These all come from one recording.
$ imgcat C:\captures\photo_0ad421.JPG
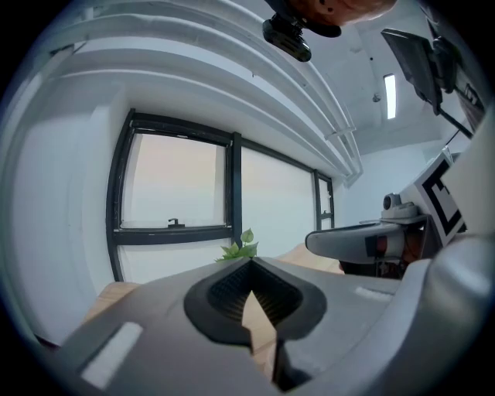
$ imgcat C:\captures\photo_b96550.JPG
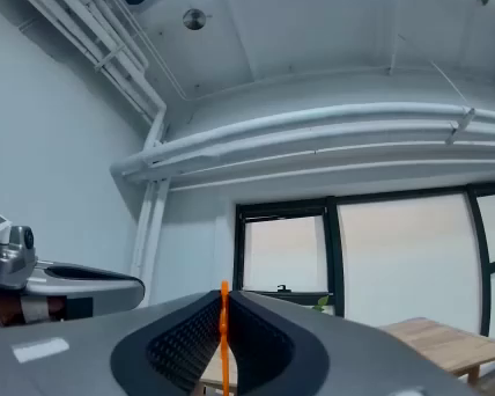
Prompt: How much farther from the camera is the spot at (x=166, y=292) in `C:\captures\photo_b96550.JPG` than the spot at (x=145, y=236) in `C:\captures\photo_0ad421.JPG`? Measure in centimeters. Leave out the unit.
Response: 76.7

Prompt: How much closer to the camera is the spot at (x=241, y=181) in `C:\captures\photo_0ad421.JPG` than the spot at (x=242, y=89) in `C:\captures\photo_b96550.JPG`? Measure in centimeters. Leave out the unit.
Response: 79.9

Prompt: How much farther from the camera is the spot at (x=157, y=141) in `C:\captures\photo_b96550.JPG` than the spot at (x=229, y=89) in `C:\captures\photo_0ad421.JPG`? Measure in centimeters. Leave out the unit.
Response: 95.4

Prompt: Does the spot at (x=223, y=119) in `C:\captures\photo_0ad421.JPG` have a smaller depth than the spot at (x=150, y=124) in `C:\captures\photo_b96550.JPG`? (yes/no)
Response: yes

